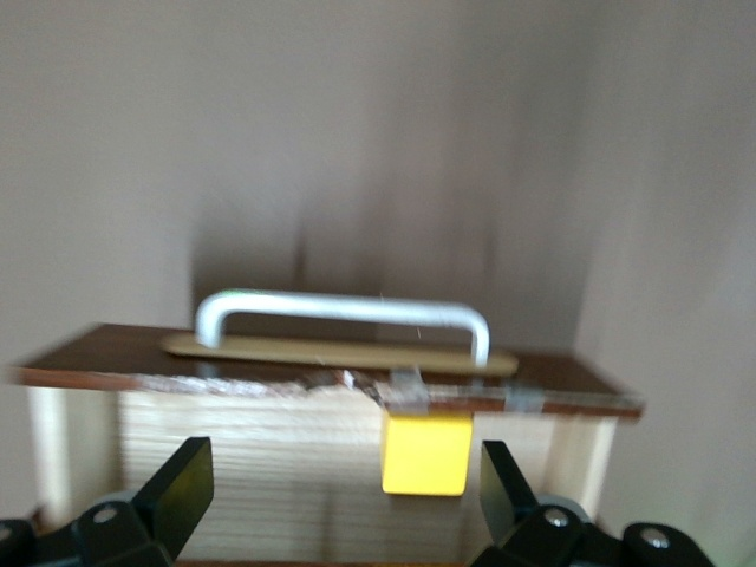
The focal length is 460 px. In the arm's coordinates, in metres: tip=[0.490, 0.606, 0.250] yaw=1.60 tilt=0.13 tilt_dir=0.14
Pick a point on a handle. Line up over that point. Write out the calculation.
Handle: pixel (341, 312)
Spot straight below the gripper: (361, 282)
Gap right in the image ≈ -0.010 m
Gap up in the image ≈ 0.014 m (as if seen from straight overhead; perspective puts the point's pixel below the landing spot)
Image right, in the arm's axes = (cos(yaw), sin(yaw)) = (cos(1.60), sin(1.60)) = (-0.029, 1.000)
Image up, in the arm's axes = (-sin(yaw), cos(yaw)) = (-1.000, -0.029)
Move = gap right × image right + gap up × image up = -0.010 × (-0.029, 1.000) + 0.014 × (-1.000, -0.029) = (-0.014, -0.010) m
Goal = tip + move = (0.490, 0.606) + (-0.014, -0.010) = (0.476, 0.596) m
Length of the move = √((-0.014)² + (-0.010)²) = 0.017 m
Already lined up (within 0.02 m)? 0.017 < 0.02, so yes
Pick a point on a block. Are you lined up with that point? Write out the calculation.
Block: pixel (428, 451)
Spot straight below the gripper: (361, 282)
Gap right in the image ≈ 0.041 m
Gap up in the image ≈ -0.070 m
Image right, in the arm's axes = (cos(yaw), sin(yaw)) = (cos(1.60), sin(1.60)) = (-0.029, 1.000)
Image up, in the arm's axes = (-sin(yaw), cos(yaw)) = (-1.000, -0.029)
Move = gap right × image right + gap up × image up = 0.041 × (-0.029, 1.000) + (-0.070) × (-1.000, -0.029) = (0.069, 0.043) m
Goal = tip + move = (0.490, 0.606) + (0.069, 0.043) = (0.559, 0.649) m
Length of the move = √(0.069² + 0.043²) = 0.081 m
Lined up (within 0.02 m)? 0.081 ≥ 0.02, so no
